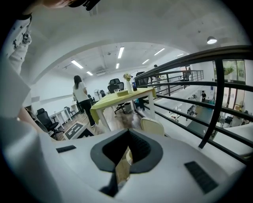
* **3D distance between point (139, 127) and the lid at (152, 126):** 0.88 m
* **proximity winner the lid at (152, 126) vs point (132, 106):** the lid at (152, 126)
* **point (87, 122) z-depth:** 1.97 m
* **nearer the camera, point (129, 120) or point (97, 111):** point (97, 111)
